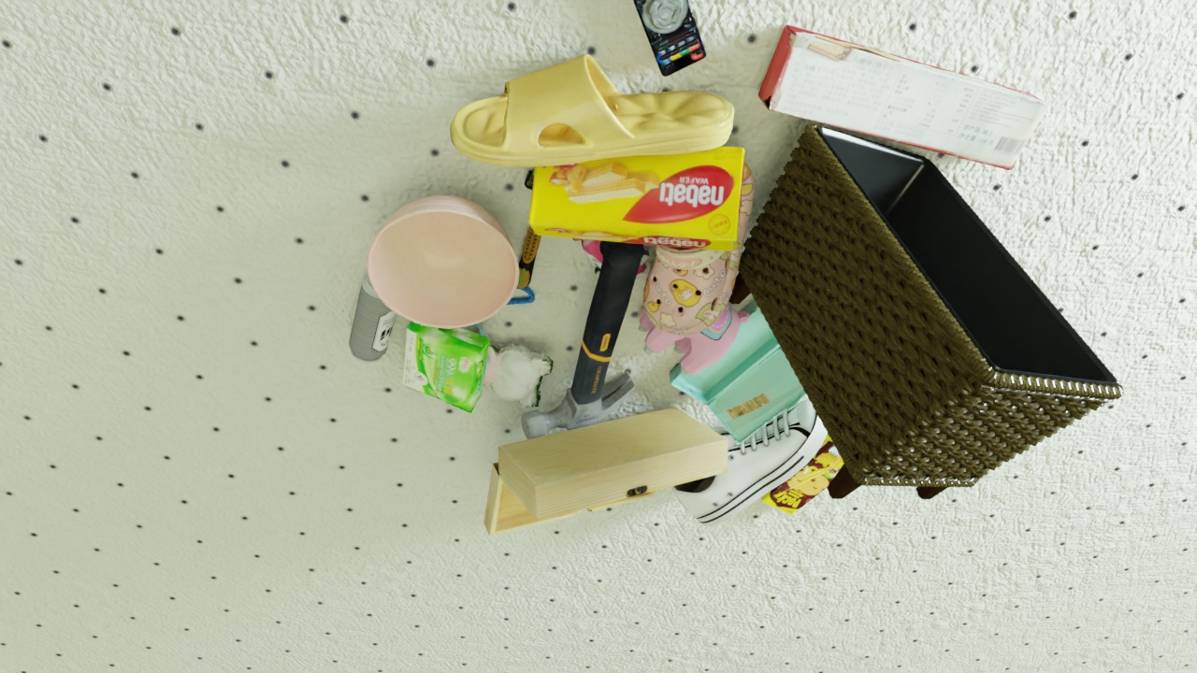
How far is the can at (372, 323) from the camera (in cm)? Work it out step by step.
Edge pixels: (368, 280), (352, 354)
True size parallel to the image plane ≈ 8.5 cm
Apparent size = √((368 − 352)² + (354 − 280)²) = 76 px
Focal length ≈ 860 px
Distance from the camera = focal length × true size / apparent size = 860 × 8.5 / 76 = 96.2 cm
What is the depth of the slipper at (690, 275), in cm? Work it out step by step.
Edge pixels: (745, 165), (709, 326)
True size parallel to the image plane ≈ 16.7 cm
Apparent size = √((745 − 709)² + (326 − 165)²) = 165 px
Distance from the camera = focal length × true size / apparent size = 860 × 16.7 / 165 = 87.0 cm
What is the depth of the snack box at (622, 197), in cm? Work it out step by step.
Edge pixels: (531, 197), (740, 197)
True size parallel to the image plane ≈ 20.1 cm
Apparent size = 740 − 531 = 209 px
Distance from the camera = focal length × true size / apparent size = 860 × 20.1 / 209 = 82.7 cm
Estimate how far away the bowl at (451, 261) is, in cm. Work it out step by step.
Edge pixels: (367, 261), (517, 261)
True size parallel to the image plane ≈ 15.7 cm
Apparent size = 517 − 367 = 150 px
Distance from the camera = focal length × true size / apparent size = 860 × 15.7 / 150 = 90.0 cm
